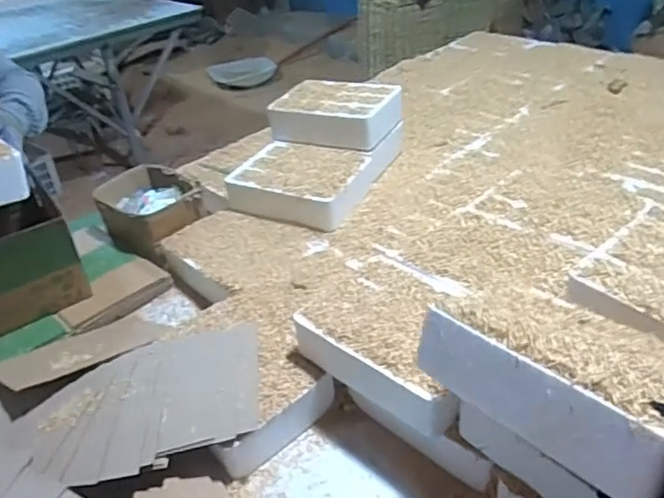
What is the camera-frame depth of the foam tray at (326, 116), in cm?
128.0
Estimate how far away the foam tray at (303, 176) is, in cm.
124.4
